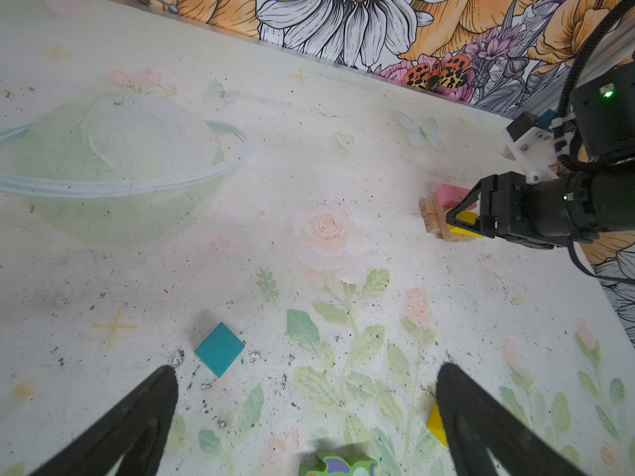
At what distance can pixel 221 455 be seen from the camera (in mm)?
227

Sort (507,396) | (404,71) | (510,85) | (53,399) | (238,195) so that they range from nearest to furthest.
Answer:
(53,399)
(238,195)
(507,396)
(404,71)
(510,85)

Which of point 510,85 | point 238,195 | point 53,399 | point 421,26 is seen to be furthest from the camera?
point 510,85

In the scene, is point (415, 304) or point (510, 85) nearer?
point (415, 304)

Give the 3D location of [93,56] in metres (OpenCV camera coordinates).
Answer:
(-0.286, -0.216, 0.324)

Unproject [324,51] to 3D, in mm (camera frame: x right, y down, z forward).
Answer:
(14, -344, 518)

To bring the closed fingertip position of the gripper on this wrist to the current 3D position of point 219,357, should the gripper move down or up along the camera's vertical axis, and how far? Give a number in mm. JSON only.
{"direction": "down", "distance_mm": 46}

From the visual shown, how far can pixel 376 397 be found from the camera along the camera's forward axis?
0.961 ft

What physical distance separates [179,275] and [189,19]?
42.8 centimetres

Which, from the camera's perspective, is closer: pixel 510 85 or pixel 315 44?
pixel 315 44

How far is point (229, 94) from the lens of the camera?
38.2cm

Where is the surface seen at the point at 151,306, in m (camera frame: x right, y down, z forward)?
(-0.156, 0.059, 0.247)

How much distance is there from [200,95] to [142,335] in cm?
29.6

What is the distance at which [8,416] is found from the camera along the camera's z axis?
0.19m

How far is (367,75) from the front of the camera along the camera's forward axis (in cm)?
56.9

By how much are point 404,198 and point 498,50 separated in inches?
16.34

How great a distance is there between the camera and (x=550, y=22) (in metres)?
0.53

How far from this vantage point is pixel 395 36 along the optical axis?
1.668 ft

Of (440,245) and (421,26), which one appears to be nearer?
(440,245)

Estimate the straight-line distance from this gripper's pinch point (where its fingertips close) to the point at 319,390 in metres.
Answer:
0.20

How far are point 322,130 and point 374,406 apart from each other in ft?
1.17

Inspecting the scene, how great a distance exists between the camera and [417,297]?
0.36 meters

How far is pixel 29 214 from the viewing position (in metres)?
0.24

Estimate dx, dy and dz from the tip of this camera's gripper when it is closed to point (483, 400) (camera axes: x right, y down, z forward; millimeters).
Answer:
(51, -5, -17)

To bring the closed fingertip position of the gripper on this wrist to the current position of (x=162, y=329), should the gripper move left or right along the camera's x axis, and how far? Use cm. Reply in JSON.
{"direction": "left", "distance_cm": 13.9}

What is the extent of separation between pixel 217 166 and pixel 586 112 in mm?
365

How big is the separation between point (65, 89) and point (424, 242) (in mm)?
495
